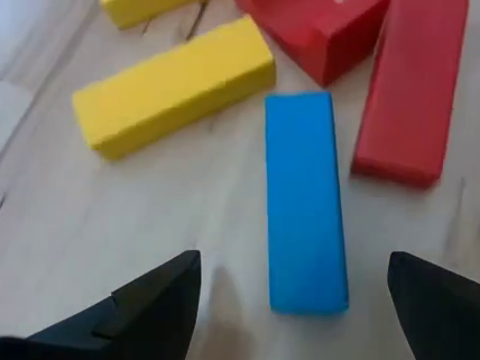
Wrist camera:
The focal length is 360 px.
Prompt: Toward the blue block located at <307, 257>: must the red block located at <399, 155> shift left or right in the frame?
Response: left

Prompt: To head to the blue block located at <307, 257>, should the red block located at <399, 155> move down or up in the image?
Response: down

